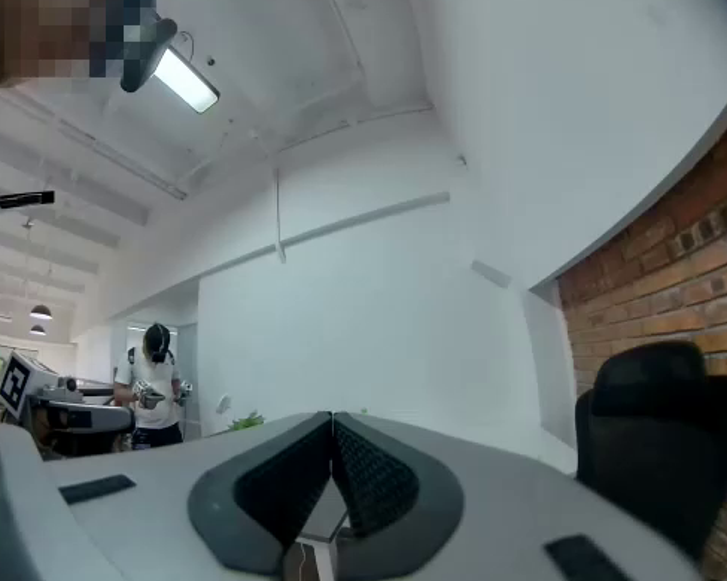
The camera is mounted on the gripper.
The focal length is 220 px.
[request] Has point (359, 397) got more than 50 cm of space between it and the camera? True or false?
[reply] True.
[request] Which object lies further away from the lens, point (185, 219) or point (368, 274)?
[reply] Point (185, 219).
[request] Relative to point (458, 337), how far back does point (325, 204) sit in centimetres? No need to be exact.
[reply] 38 cm.
